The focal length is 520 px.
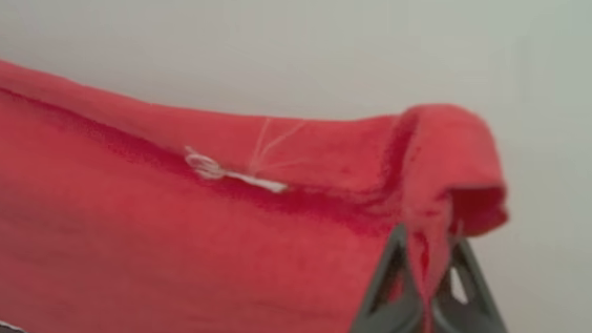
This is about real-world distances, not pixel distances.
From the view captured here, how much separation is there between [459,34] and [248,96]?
9.1 cm

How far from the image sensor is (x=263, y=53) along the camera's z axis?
0.689ft

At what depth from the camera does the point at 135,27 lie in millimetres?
236

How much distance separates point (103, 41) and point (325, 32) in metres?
0.106

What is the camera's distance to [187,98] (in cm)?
23.9

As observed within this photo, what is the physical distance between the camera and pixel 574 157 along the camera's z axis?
165mm

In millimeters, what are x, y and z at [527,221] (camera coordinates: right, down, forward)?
(88, 20, 183)

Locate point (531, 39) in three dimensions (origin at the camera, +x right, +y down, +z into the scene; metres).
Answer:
(0.075, -0.042, 0.158)

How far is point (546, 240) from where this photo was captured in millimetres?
182

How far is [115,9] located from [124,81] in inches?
1.21

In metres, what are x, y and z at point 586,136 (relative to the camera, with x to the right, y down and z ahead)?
(0.098, -0.011, 0.160)

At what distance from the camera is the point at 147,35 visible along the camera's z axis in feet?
0.769

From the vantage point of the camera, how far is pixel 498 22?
6.36 inches

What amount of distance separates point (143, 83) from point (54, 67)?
1.99 inches

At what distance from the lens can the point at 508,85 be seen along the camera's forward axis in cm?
16.7

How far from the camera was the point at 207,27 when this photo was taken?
21.8cm
